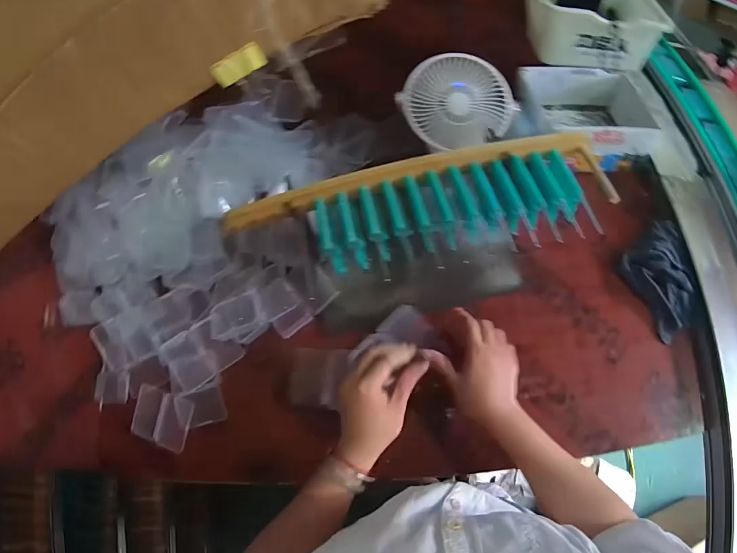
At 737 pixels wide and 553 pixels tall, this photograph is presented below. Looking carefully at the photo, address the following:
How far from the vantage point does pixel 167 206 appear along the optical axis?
1.750 feet

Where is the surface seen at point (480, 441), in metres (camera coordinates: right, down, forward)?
(0.144, 0.202, 0.481)

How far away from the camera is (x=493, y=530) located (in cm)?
27.0

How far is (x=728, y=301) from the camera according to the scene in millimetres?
485

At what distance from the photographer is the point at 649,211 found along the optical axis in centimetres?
59.2

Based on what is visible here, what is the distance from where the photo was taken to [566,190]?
465mm

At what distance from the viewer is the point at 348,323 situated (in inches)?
22.58

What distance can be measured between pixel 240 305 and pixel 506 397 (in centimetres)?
39.3

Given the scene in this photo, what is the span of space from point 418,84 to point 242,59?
273 millimetres

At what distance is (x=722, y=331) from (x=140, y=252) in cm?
89.8

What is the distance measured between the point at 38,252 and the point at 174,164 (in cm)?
26.9

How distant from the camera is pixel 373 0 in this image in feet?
1.25

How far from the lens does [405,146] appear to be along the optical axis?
2.409 ft

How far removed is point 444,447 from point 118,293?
0.55m

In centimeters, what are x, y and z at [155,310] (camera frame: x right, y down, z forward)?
(-33.8, 4.6, 60.3)

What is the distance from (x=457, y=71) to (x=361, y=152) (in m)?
0.23

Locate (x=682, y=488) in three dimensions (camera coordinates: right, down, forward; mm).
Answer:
(1240, 744, 1110)

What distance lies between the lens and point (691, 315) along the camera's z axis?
0.50 meters
